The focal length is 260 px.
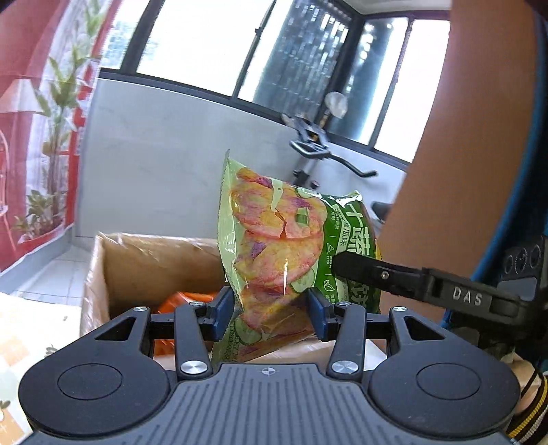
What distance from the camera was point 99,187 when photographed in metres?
1.308

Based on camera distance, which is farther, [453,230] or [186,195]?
[186,195]

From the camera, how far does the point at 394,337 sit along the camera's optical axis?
7.5cm

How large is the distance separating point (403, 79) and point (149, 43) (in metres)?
1.750

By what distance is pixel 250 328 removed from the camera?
127mm

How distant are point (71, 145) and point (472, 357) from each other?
134.4 cm

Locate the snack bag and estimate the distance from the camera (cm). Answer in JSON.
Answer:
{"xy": [274, 246], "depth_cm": 13.6}

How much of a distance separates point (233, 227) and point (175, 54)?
188.3 centimetres

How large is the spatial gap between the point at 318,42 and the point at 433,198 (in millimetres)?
1908

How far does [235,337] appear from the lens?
126 millimetres

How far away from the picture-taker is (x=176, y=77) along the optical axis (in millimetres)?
1476

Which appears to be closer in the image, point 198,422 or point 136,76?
point 198,422

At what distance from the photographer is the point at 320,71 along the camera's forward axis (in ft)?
6.048

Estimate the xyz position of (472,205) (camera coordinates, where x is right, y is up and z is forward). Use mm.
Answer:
(474, 54, 463)

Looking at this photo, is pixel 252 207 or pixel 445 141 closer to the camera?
pixel 252 207

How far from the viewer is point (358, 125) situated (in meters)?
1.734

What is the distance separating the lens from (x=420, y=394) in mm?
42

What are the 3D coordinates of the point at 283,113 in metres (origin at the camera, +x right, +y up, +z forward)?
(0.098, 0.911, 1.876)
